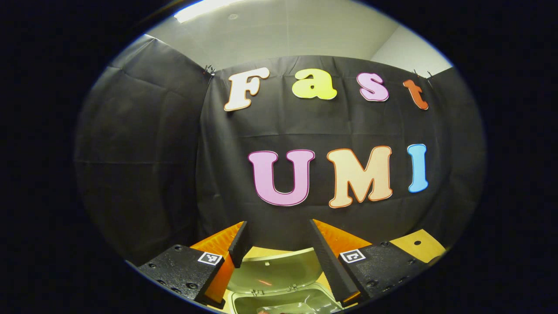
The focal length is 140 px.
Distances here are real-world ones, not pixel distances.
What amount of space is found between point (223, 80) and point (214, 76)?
0.420 feet

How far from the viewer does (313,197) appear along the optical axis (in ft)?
1.907

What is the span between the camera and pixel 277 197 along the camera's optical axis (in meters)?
0.624

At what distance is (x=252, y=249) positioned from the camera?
0.645 m

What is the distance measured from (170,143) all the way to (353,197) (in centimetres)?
89.4

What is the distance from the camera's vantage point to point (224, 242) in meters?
0.089

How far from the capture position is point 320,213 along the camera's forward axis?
0.573 metres

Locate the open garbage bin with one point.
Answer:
[279,301]

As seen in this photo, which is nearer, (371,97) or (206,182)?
(371,97)

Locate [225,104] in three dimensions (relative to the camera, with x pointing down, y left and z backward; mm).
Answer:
(-345, 301, -683)

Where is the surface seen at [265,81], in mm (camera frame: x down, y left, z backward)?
(-471, 69, -635)

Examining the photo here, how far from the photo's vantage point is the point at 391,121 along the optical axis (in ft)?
1.633

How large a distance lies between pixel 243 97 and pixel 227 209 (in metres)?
0.698

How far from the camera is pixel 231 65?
29.37 inches

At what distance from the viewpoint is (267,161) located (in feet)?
2.048

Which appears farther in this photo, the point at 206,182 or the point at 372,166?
the point at 206,182

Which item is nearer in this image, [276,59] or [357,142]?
[357,142]

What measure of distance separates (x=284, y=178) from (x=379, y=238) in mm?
677
